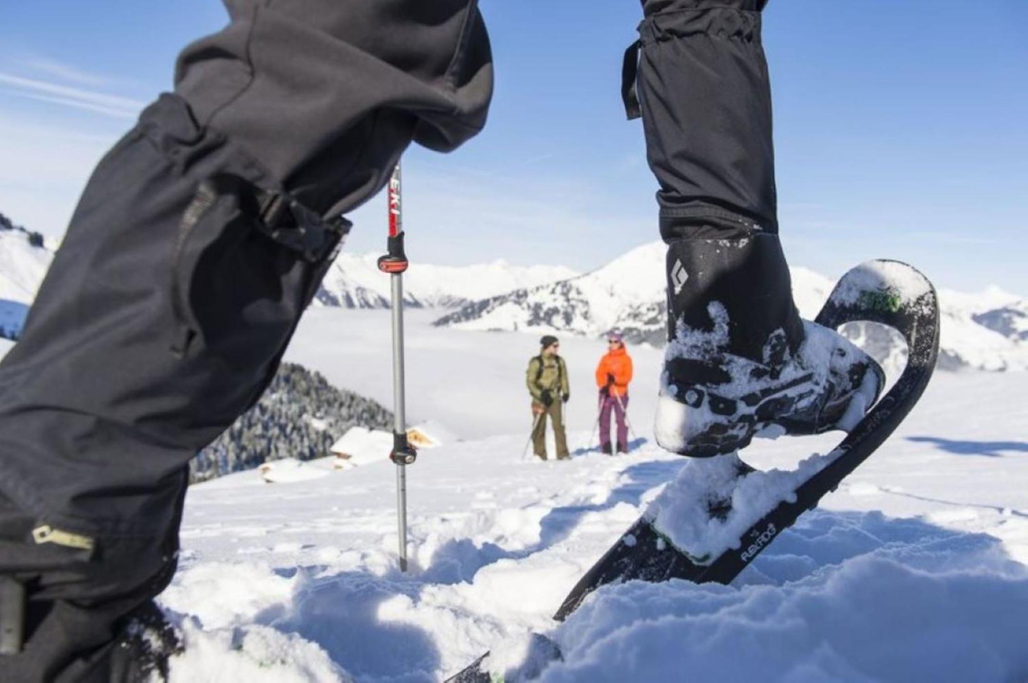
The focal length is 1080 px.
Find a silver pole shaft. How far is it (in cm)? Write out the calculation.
Position in the image: (400, 417)
Endpoints: (396, 273), (402, 571)
Apparent span = √((402 − 396)² + (571 − 273)²) = 298 px
True span ≈ 64.3 cm
Distance from the camera = focal length × true span ÷ apparent span = 1080 × 64.3 ÷ 298 = 233.0 cm
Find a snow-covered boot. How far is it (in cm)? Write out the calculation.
Position in the image: (749, 352)
Endpoints: (669, 243), (811, 432)
Apparent span = √((811 − 669)² + (432 − 243)²) = 236 px
True span ≈ 30.4 cm
Distance from the camera = focal length × true span ÷ apparent span = 1080 × 30.4 ÷ 236 = 139.1 cm
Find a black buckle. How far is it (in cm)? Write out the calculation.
Position in the image: (301, 227)
Endpoints: (257, 199), (340, 248)
Apparent span = √((340 − 257)² + (248 − 199)²) = 96 px
True span ≈ 9.0 cm
Distance from the camera = focal length × true span ÷ apparent span = 1080 × 9.0 ÷ 96 = 101.2 cm
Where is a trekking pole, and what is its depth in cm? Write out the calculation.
Position in the image: (400, 418)
Endpoints: (397, 162), (403, 569)
Apparent span = √((403 − 397)² + (569 − 162)²) = 407 px
True span ≈ 87.2 cm
Distance from the camera = focal length × true span ÷ apparent span = 1080 × 87.2 ÷ 407 = 231.4 cm
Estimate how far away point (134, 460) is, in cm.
98.4
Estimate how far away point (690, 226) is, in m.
1.38
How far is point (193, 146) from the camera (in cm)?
98.8
